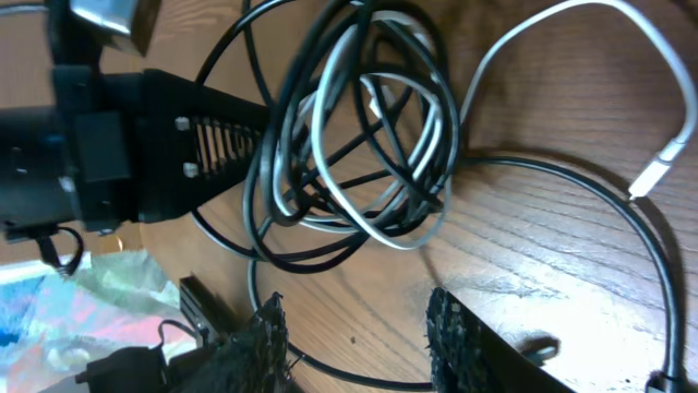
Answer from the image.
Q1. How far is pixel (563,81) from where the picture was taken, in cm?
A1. 16.4 centimeters.

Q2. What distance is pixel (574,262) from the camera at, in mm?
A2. 167 millimeters.

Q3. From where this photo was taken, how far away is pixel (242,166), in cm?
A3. 18.2 centimeters.

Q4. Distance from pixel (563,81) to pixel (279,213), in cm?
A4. 14.4 centimeters.

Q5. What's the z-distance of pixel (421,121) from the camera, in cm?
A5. 22.5 centimeters.

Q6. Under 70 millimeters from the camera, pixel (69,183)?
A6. No.

